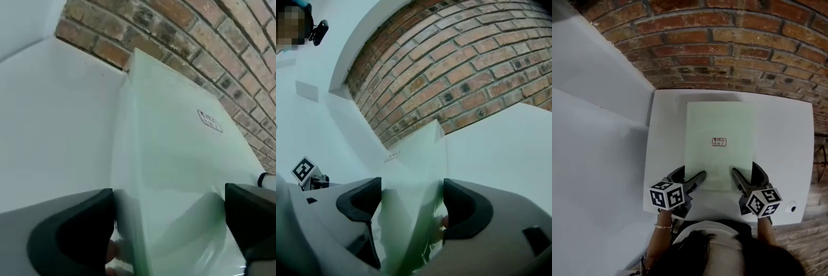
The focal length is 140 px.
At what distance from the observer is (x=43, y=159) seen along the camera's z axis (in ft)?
0.490

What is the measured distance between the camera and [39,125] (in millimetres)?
169

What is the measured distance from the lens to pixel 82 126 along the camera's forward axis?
20.2 centimetres

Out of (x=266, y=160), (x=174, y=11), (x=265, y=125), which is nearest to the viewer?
(x=174, y=11)

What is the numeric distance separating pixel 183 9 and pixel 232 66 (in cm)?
22.5

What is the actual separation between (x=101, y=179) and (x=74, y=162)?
1.47 inches

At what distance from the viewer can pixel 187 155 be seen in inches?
3.95

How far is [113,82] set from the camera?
30.4 centimetres

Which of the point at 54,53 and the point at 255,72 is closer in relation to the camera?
the point at 54,53

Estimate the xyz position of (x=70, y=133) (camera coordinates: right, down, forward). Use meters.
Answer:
(-0.089, -0.005, 0.186)

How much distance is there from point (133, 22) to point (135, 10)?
2.7cm

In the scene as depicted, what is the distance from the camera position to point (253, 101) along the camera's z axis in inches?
16.49

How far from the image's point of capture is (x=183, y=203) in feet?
0.257

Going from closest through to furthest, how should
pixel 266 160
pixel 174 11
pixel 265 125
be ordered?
pixel 174 11 → pixel 265 125 → pixel 266 160

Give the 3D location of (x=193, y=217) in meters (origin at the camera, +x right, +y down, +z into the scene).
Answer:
(0.031, 0.048, 0.075)

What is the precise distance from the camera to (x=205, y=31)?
272 mm

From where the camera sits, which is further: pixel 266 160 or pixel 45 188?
pixel 266 160

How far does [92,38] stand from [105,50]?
43 mm

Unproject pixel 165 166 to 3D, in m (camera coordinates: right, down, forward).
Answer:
(0.017, 0.018, 0.090)

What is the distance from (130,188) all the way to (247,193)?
63mm

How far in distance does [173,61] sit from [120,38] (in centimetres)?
14.9

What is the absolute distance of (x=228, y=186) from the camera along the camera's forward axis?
7.7cm
